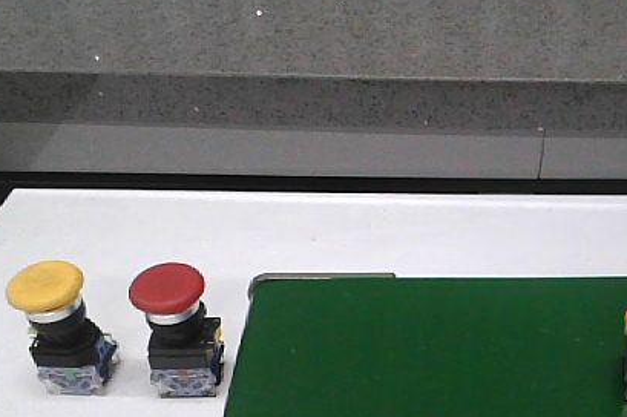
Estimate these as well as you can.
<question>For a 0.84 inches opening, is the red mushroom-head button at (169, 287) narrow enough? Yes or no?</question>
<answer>no</answer>
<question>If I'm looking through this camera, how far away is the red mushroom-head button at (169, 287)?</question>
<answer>15.6 inches</answer>
